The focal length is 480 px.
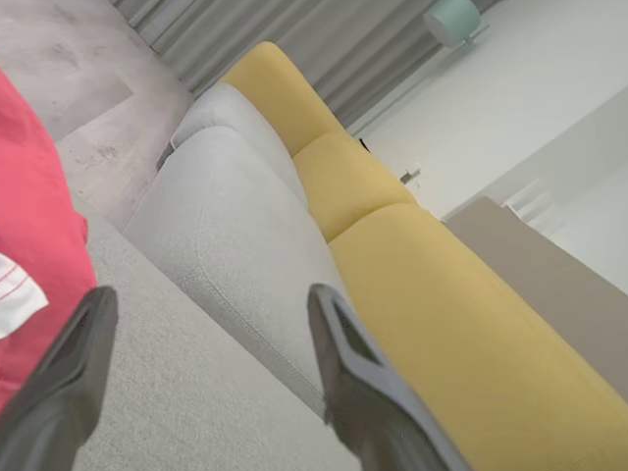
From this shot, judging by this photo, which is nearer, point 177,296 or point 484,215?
point 177,296

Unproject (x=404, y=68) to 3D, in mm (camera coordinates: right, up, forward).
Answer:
(632, 1205, 3745)

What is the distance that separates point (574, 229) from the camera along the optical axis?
2.02 metres

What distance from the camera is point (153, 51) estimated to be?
3.28 metres

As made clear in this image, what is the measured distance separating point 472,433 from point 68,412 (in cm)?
92.9

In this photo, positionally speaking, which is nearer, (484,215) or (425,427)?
(425,427)

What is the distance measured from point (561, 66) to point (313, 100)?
1.19 meters

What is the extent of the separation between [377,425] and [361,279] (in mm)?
1410

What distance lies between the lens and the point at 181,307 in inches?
16.07

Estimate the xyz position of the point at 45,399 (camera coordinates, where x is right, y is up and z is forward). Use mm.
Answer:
(-44, -27, 71)

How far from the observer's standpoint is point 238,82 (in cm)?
277.8

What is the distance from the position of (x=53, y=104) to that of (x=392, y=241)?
3.685 feet

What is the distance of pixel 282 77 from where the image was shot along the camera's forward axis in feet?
9.12

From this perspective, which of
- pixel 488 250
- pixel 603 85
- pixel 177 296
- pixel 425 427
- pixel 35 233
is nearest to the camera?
pixel 425 427

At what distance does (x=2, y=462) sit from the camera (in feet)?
0.19

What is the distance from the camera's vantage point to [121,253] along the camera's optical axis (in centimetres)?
37.4

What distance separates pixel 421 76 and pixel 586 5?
1064mm

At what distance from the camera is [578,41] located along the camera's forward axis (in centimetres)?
249.6

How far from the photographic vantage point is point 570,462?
0.79 meters

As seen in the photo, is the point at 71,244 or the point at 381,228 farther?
the point at 381,228

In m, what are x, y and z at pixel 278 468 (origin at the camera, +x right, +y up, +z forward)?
(-0.026, -0.176, 0.355)

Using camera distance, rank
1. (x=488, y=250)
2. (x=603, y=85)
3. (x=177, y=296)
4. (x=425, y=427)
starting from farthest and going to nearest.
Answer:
(x=603, y=85), (x=488, y=250), (x=177, y=296), (x=425, y=427)

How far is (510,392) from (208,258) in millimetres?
606
